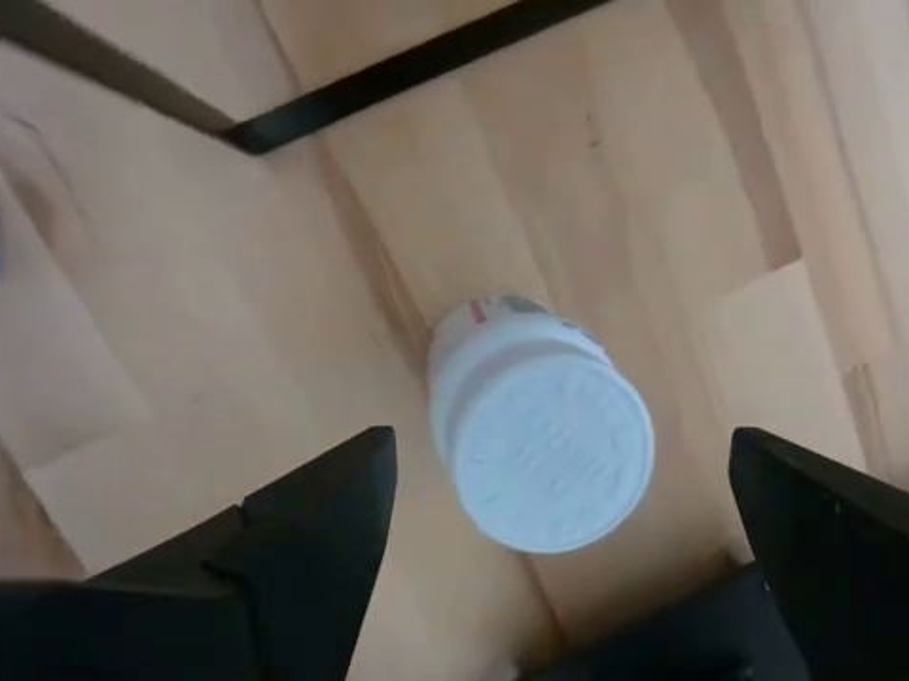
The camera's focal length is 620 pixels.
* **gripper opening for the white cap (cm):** 3.7
